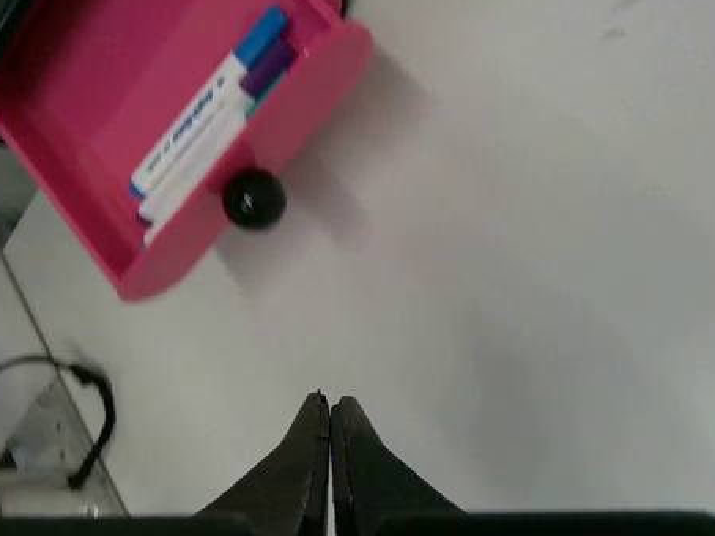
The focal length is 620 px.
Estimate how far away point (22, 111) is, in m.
0.350
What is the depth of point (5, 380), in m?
0.590
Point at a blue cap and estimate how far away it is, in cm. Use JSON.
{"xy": [270, 27], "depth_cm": 28.9}
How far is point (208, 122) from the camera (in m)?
0.308
